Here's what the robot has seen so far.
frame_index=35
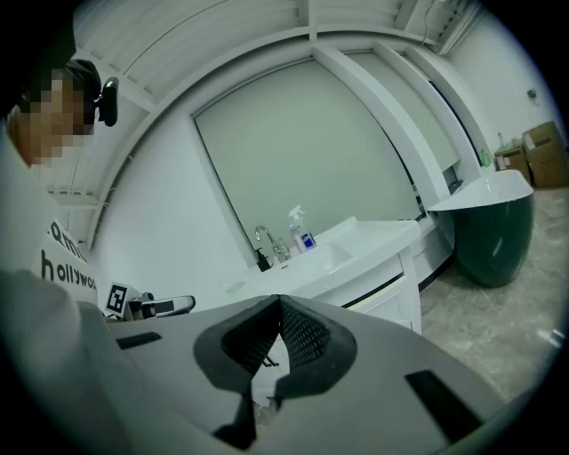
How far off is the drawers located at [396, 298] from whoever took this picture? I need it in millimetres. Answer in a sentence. As far as I can tell, the drawers located at [396, 298] are 329 mm from the camera.
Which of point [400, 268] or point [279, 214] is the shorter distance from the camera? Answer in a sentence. Measured from the camera, the closer of point [400, 268] and point [279, 214] is point [400, 268].
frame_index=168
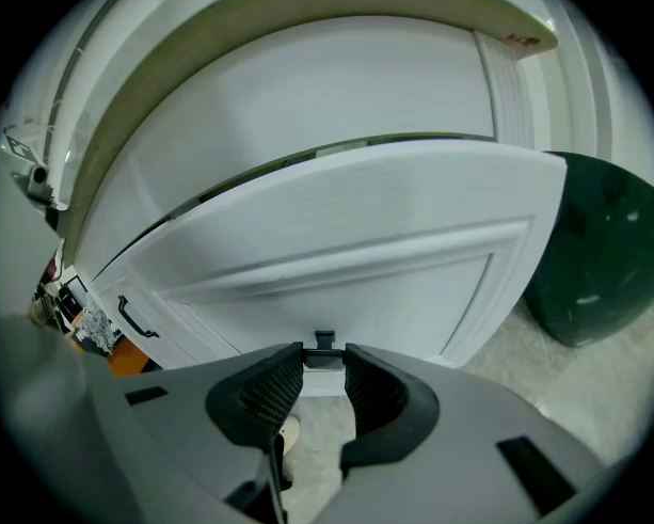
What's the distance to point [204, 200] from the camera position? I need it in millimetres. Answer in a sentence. The distance from the camera to point [204, 200] is 105 mm.
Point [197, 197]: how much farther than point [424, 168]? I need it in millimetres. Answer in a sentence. Depth-wise, point [197, 197] exceeds point [424, 168] by 37 mm.
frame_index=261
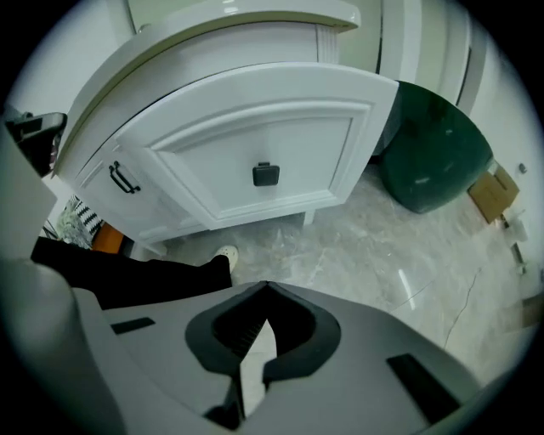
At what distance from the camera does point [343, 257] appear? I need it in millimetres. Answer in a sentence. The range from the camera to point [343, 257] is 546 mm.
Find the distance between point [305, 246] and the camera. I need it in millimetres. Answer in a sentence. As far as I can tell, point [305, 246] is 610 mm from the camera.
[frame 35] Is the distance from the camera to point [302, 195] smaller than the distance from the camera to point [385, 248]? No.
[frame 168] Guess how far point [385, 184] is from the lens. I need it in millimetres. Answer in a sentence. The distance between the lens and point [385, 184] is 73 mm.
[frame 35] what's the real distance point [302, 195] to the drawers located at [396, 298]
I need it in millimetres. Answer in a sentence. Point [302, 195] and the drawers located at [396, 298] sit about 853 mm from each other.
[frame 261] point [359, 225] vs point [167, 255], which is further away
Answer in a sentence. Of the pair point [359, 225] and point [167, 255], the one farther out is point [167, 255].
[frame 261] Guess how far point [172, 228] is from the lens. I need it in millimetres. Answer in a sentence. The distance between the lens and point [172, 228] is 493 mm.
